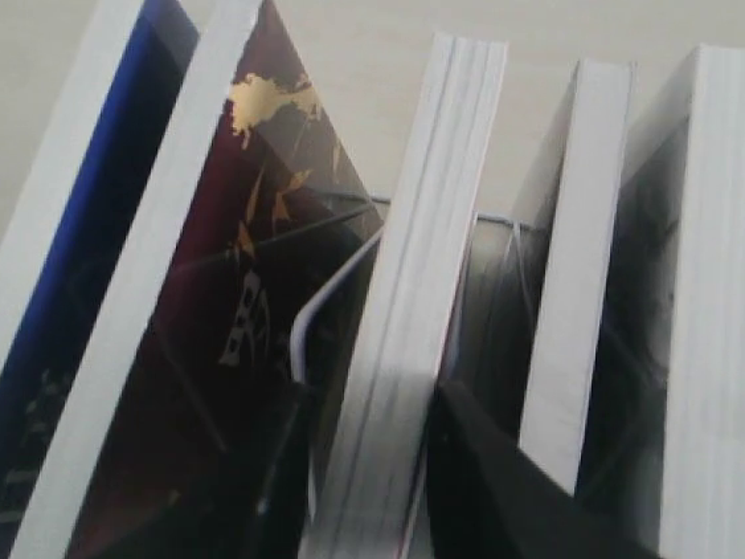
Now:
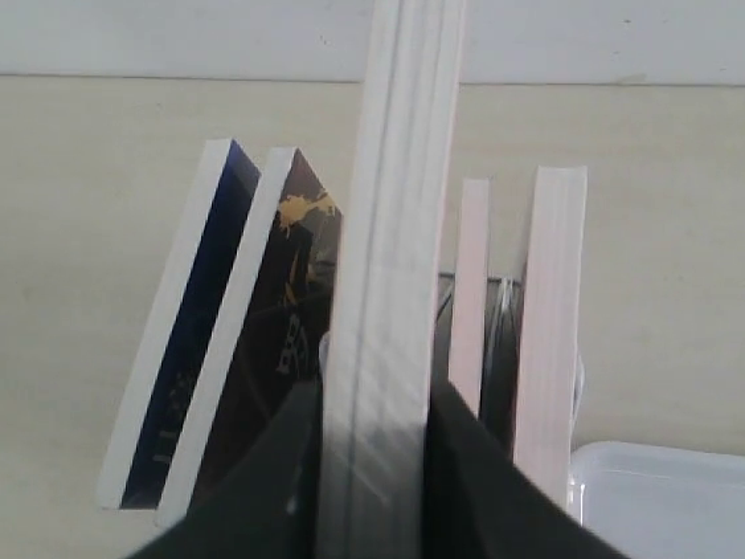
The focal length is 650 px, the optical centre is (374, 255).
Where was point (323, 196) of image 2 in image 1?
[305, 87]
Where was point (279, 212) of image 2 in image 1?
[232, 102]
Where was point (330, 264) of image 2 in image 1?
[313, 197]
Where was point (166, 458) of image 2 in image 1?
[14, 515]
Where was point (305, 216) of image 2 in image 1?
[274, 115]
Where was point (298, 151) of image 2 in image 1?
out of view
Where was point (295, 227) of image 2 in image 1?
[258, 131]
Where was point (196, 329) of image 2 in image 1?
[82, 293]
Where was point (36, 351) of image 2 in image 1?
out of view
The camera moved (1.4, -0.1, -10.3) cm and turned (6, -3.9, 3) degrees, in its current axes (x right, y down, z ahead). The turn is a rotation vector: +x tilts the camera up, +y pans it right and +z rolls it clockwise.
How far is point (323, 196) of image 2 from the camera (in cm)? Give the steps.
In image 1: (305, 87)
Lens distortion: small
Without the rotation = (305, 87) rotated by (-6, 3.9, -3) degrees = (344, 161)
Parallax in y = 161 − 196 = -35 px
Pixels from centre = 161 − 255 = -94 px
Depth = (focal length × move down − pixels from centre × move ahead) ÷ parallax = (650 × (-0.1) − (-94) × (-10.3)) ÷ (-35) = (-65 − 968.2) ÷ (-35) = -1033.2 ÷ (-35) = 29.5 cm
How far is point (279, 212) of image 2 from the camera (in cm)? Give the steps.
In image 1: (232, 102)
Lens distortion: small
Without the rotation = (232, 102) rotated by (-6, 3.9, -3) degrees = (274, 180)
Parallax in y = 180 − 212 = -32 px
Pixels from centre = 180 − 255 = -75 px
Depth = (focal length × move down − pixels from centre × move ahead) ÷ parallax = (650 × (-0.1) − (-75) × (-10.3)) ÷ (-32) = (-65 − 772.5) ÷ (-32) = -837.5 ÷ (-32) = 26.2 cm
